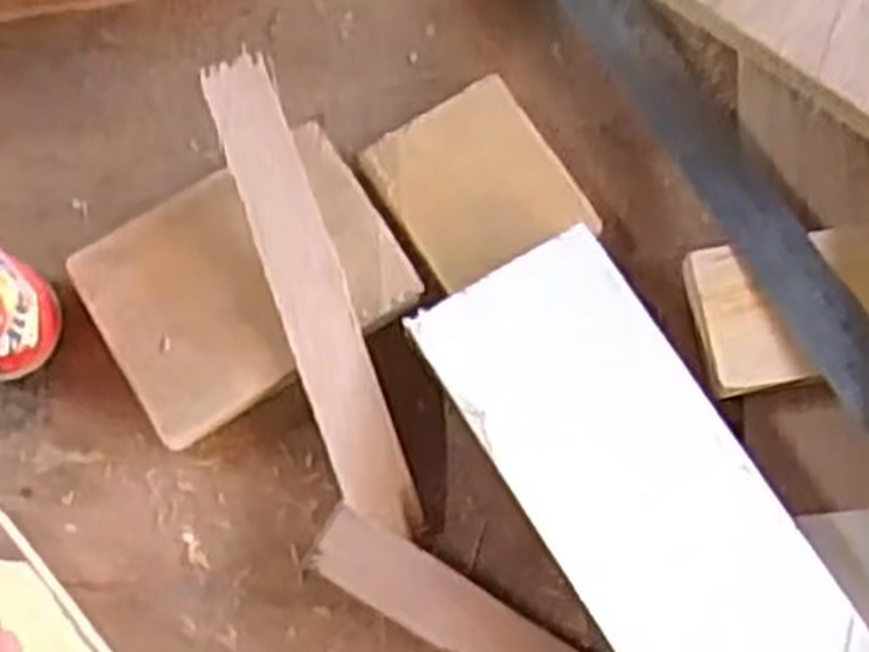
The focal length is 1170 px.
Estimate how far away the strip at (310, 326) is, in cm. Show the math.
Endpoints: (233, 61), (394, 533)
Real size: about 16.8 cm
Size in the image = sqrt((394 - 233)^2 + (533 - 61)^2) = 499 px
Depth = focal length * real size / size in the image = 1170 * 16.8 / 499 = 39.4 cm
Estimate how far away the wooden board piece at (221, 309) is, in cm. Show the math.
Endpoints: (116, 363), (378, 211)
Real size: about 10.6 cm
Size in the image = sqrt((378 - 116)^2 + (363 - 211)^2) = 303 px
Depth = focal length * real size / size in the image = 1170 * 10.6 / 303 = 40.9 cm
